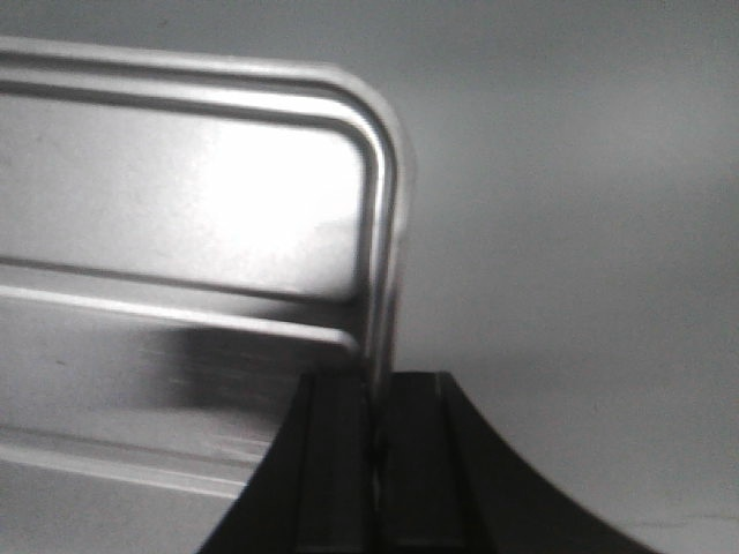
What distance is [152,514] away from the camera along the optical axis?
145mm

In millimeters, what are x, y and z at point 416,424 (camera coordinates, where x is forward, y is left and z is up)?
(98, -8, -29)

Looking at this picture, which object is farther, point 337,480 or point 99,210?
point 99,210

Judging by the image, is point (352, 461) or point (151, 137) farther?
point (151, 137)

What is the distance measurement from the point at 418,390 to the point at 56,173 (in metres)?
0.091

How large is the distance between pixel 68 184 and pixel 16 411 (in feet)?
0.191

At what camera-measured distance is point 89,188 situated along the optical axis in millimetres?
126

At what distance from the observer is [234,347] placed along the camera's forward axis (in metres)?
0.127

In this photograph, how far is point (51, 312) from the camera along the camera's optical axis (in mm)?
131

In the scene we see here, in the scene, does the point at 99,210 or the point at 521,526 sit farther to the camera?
the point at 99,210

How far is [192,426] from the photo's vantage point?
0.136 m

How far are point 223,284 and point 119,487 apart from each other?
0.202 ft

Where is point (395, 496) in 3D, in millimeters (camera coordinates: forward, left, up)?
(82, -4, -34)

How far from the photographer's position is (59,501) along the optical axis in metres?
0.147

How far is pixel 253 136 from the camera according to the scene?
0.391 feet

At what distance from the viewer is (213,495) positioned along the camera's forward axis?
5.54 inches

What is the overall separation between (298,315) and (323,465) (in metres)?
0.044

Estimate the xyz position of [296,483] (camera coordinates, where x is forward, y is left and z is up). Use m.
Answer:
(0.082, 0.010, -0.032)

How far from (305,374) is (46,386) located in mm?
65

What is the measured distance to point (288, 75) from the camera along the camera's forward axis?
0.109 metres

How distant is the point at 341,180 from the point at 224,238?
29 mm
